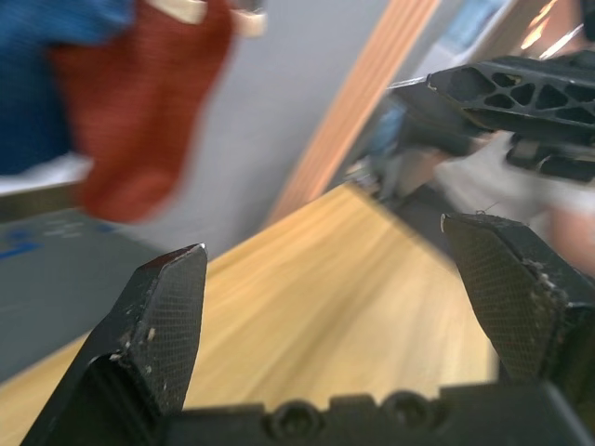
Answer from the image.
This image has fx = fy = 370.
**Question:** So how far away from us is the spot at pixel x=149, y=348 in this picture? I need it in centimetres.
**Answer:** 6.7 centimetres.

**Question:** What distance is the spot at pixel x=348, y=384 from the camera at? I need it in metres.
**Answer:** 0.289 metres.

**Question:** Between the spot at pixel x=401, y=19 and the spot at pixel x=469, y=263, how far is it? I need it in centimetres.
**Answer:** 37.2 centimetres.

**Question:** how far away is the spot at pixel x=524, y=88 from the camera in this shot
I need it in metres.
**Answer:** 0.129 metres.

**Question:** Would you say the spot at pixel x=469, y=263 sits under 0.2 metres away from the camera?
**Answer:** Yes.

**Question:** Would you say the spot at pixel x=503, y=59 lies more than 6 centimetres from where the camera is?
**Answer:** Yes.

